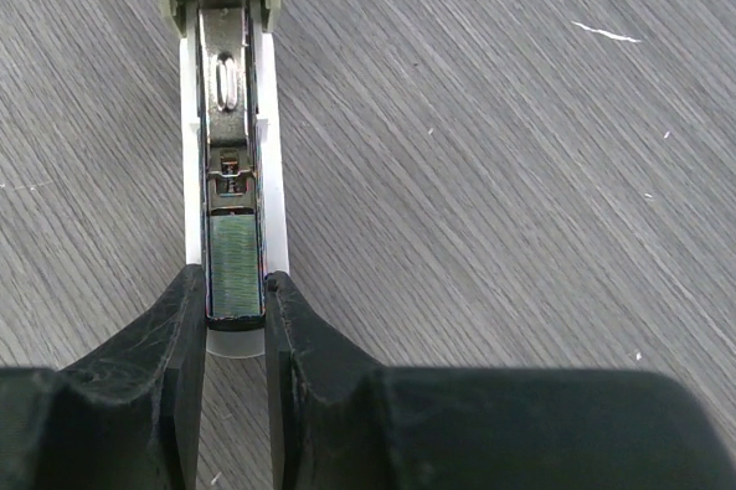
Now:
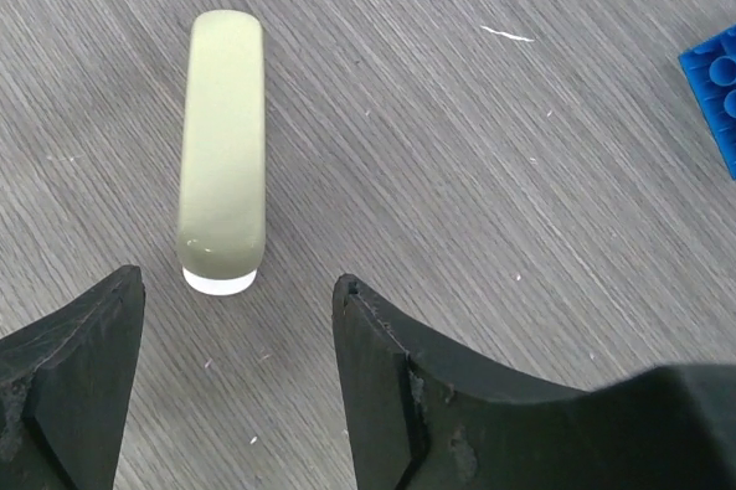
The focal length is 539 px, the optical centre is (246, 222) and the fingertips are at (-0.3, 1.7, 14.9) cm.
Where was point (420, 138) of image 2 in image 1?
[499, 165]
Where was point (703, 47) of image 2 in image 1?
out of view
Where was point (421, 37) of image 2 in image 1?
[497, 35]
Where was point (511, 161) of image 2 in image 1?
[621, 198]
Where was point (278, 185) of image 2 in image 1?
[313, 227]
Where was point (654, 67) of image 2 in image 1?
out of view
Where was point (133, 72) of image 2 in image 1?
[119, 72]
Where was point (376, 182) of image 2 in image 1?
[444, 225]
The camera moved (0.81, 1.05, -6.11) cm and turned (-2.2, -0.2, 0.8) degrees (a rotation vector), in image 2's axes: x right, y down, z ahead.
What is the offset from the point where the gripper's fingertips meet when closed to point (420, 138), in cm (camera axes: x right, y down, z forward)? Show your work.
In image 1: (499, 165)
Lens distortion: small
With the camera's turn undone = (499, 165) rotated by (2.2, 0.2, -0.8) degrees = (502, 140)
Parallax in x = 502 − 420 = 82 px
Pixels from centre = 502 − 246 = 256 px
Depth = (focal length × move right − pixels from centre × move ahead) ÷ parallax = (539 × 0.81 − 256 × (-6.11)) ÷ 82 = (436.59 − (-1564.16)) ÷ 82 = 2000.75 ÷ 82 = 24.4 cm
Right of the camera = (x − centre x) × depth ÷ focal length = (420 − 246) × 24.4 ÷ 539 = 7.9 cm
Down from the camera = (y − centre y) × depth ÷ focal length = (138 − 222) × 24.4 ÷ 539 = -3.8 cm
Offset = (right, down, depth) − fingertips = (7.9, -3.8, 24.4) − (-0.3, 1.7, 14.9) = (8.2, -5.5, 9.5) cm
Between the fingers? no
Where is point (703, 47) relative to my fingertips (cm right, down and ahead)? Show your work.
In image 1: out of view, so can't triangulate
Estimated depth ≈ 24.6 cm
Right of the camera ≈ 21.1 cm
Down from the camera ≈ -8.1 cm
Offset = (right, down, depth) − fingertips = (21.1, -8.1, 24.6) − (-0.3, 1.7, 14.9) = (21.4, -9.8, 9.7) cm
Between the fingers? no
